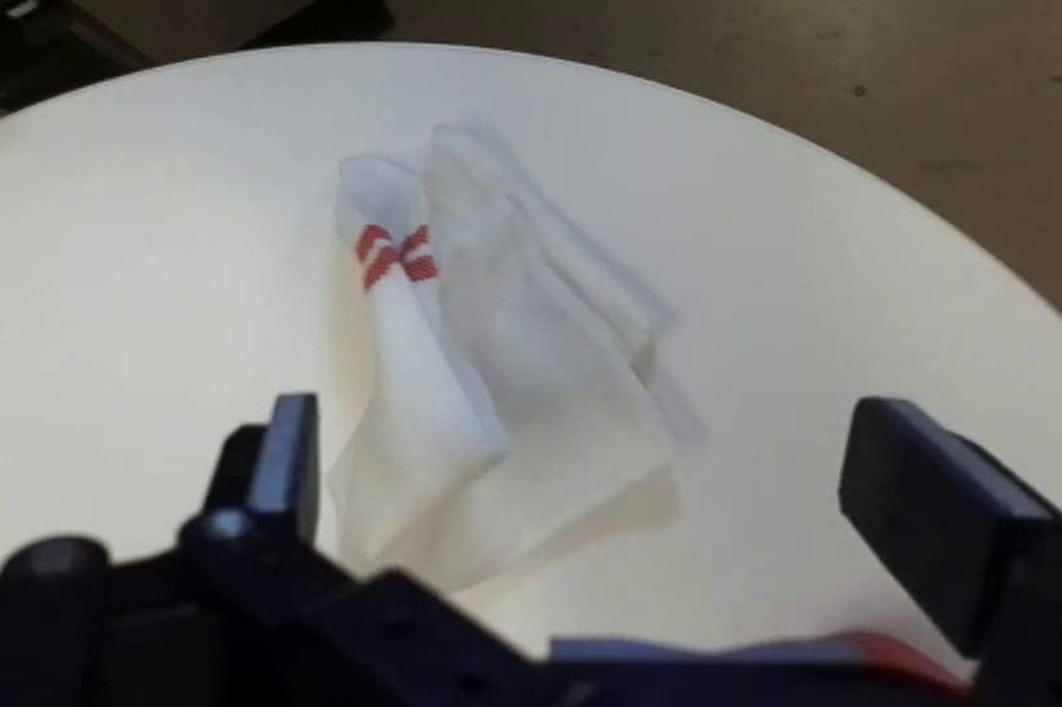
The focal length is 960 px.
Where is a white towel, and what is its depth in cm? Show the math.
Position in the image: (521, 421)
Opposite edges: (506, 568), (520, 166)
Size in the image = √((520 - 506)² + (568 - 166)²) = 402 px
Actual size ≈ 19.1 cm
Distance = focal length · actual size / size in the image = 960 · 19.1 / 402 = 45.6 cm
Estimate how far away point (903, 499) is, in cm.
14.5
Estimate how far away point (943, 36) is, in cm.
118.9
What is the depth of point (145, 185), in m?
0.454
